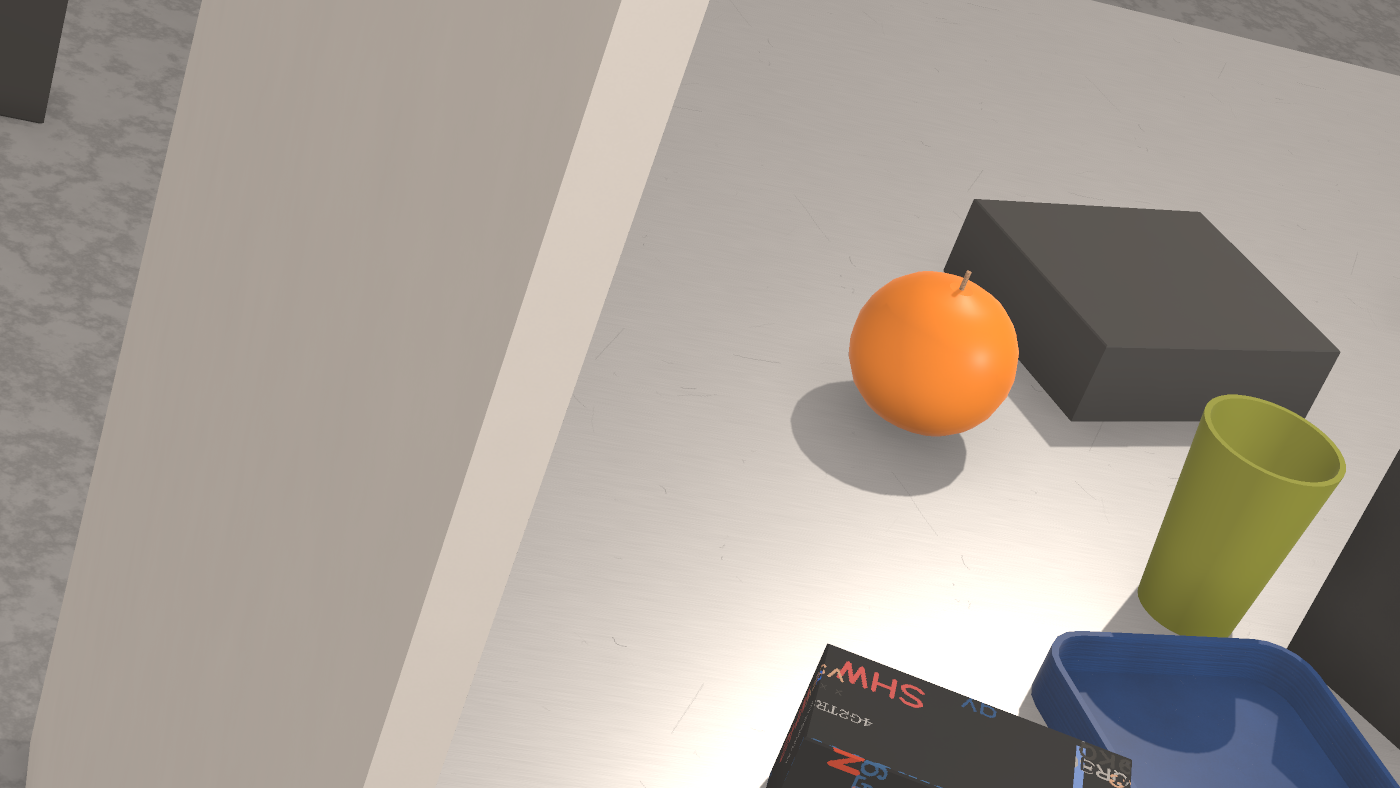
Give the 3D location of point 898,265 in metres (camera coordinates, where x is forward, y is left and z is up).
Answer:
(1.392, -0.111, 0.072)

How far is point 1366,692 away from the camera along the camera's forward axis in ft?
3.79

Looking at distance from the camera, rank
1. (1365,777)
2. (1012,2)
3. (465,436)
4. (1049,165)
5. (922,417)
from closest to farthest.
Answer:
1. (465,436)
2. (1365,777)
3. (922,417)
4. (1049,165)
5. (1012,2)

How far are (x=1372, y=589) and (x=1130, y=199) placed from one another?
0.47 meters

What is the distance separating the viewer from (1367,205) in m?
1.69

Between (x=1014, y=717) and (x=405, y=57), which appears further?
(x=1014, y=717)

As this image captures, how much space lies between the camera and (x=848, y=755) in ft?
2.95

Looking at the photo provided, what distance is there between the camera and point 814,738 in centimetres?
90.0

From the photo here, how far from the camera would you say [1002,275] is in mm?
1355

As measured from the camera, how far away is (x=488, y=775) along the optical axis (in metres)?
0.94

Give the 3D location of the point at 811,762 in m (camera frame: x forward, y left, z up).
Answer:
(0.904, -0.040, -0.134)

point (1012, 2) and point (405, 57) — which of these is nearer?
point (405, 57)

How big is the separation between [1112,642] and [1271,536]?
91 mm

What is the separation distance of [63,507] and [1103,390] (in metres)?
1.37

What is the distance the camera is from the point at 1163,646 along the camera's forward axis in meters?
1.12

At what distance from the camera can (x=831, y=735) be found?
0.91 m

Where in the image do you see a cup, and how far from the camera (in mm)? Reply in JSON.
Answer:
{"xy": [1236, 513], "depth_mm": 1123}

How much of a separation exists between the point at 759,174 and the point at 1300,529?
0.43 m
